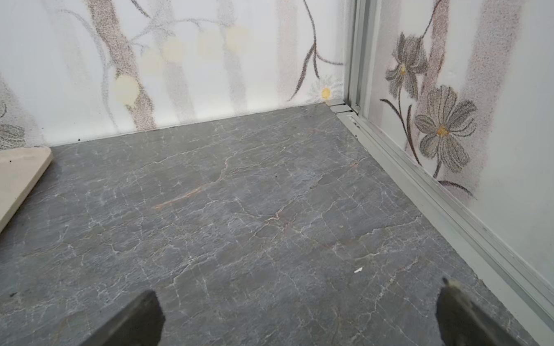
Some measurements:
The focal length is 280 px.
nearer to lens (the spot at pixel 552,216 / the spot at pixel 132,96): The spot at pixel 552,216.
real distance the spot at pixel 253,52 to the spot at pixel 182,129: 17 centimetres.
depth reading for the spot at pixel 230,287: 24 centimetres.
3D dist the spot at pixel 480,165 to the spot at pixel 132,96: 51 centimetres.
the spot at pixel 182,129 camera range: 44 centimetres.
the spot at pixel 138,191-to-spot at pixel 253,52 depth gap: 13 centimetres.
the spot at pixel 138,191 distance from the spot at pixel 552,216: 43 centimetres.
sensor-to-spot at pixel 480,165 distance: 31 centimetres.
